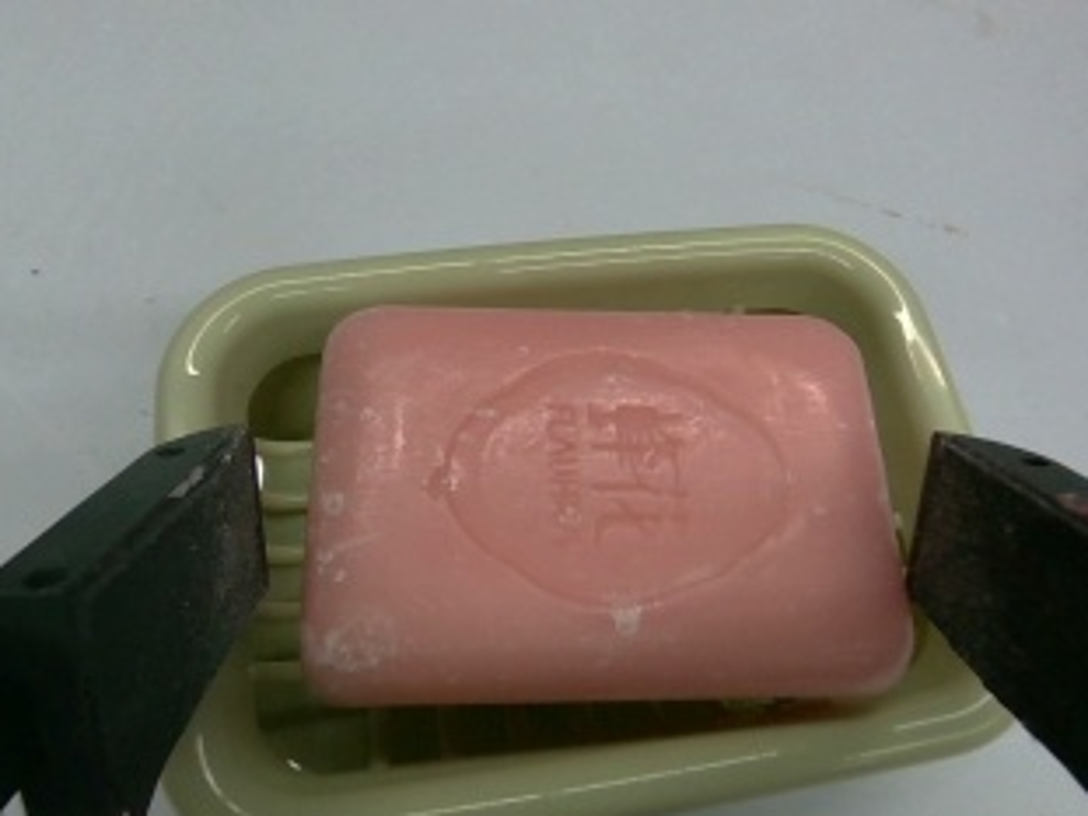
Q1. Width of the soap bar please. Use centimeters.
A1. My estimate is 5.0 cm.

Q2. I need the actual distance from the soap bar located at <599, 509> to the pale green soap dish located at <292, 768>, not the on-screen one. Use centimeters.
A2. Estimated: 5.2 cm.

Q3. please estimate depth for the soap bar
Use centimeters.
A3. Around 9.4 cm.

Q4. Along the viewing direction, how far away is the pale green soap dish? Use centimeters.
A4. It's 9.8 cm away.

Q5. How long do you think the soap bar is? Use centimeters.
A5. About 7.4 cm, I think.

